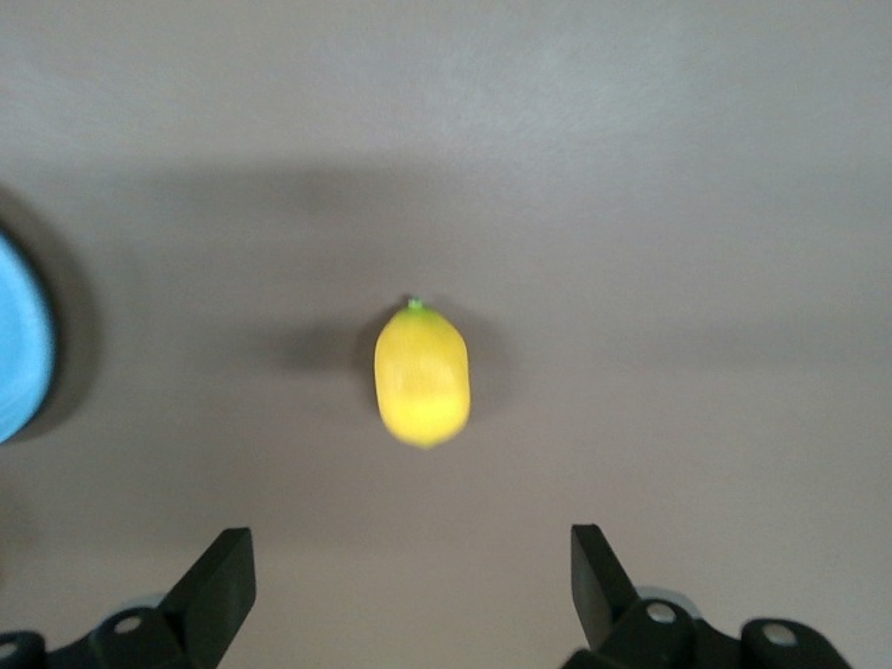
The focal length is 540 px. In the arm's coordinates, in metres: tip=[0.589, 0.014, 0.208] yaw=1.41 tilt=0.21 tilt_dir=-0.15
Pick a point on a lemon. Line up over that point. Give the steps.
Lemon: at (423, 382)
Spot straight below the gripper: (427, 348)
Gap right in the picture ≈ -0.002 m
Gap up in the picture ≈ -0.019 m
Picture right, in the arm's axes = (cos(yaw), sin(yaw)) = (cos(1.41), sin(1.41)) = (0.160, 0.987)
Picture up, in the arm's axes = (-sin(yaw), cos(yaw)) = (-0.987, 0.160)
Move = gap right · picture right + gap up · picture up = -0.002 · (0.160, 0.987) + (-0.019) · (-0.987, 0.160) = (0.018, -0.005) m
Target = tip + move = (0.589, 0.014) + (0.018, -0.005) = (0.607, 0.009) m
Distance to move = √(0.018² + (-0.005)²) = 0.019 m
Lined up before the move (within 0.02 m)? 0.019 < 0.02, so yes
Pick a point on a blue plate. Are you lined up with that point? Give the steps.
Blue plate: at (25, 317)
Spot straight below the gripper: (427, 348)
Gap right in the picture ≈ -0.260 m
Gap up in the picture ≈ 0.014 m
Picture right, in the arm's axes = (cos(yaw), sin(yaw)) = (cos(1.41), sin(1.41)) = (0.160, 0.987)
Picture up, in the arm's axes = (-sin(yaw), cos(yaw)) = (-0.987, 0.160)
Move = gap right · picture right + gap up · picture up = -0.260 · (0.160, 0.987) + 0.014 · (-0.987, 0.160) = (-0.055, -0.254) m
Target = tip + move = (0.589, 0.014) + (-0.055, -0.254) = (0.534, -0.240) m
Distance to move = √((-0.055)² + (-0.254)²) = 0.260 m
Lined up (within 0.02 m)? 0.260 ≥ 0.02, so no
